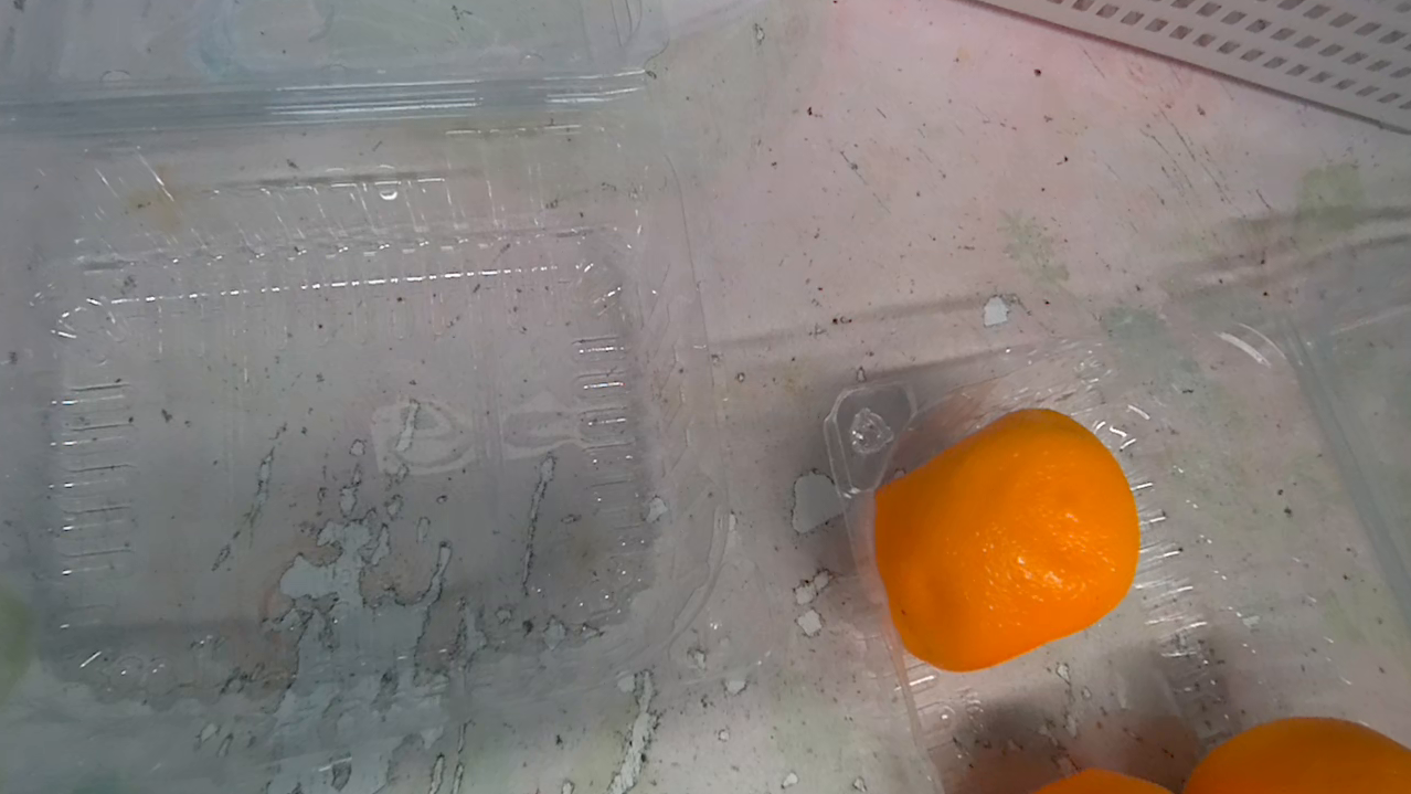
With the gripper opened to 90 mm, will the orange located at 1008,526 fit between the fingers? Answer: Yes
